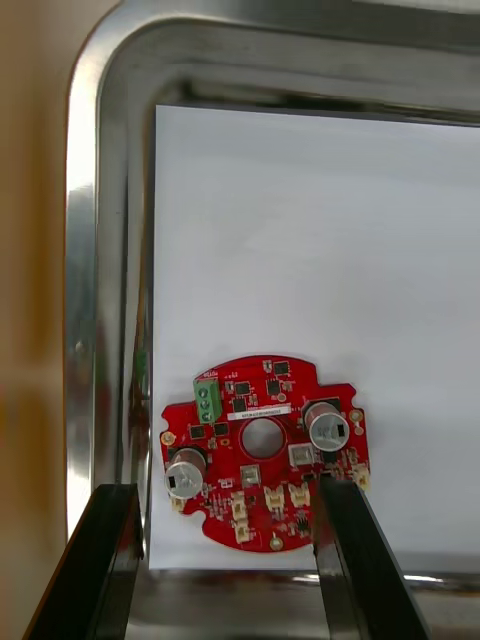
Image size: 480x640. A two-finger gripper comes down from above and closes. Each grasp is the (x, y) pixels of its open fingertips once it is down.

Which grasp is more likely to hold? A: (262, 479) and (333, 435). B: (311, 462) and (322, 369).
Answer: B

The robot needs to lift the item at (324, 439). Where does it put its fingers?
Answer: [[282, 431], [367, 404]]

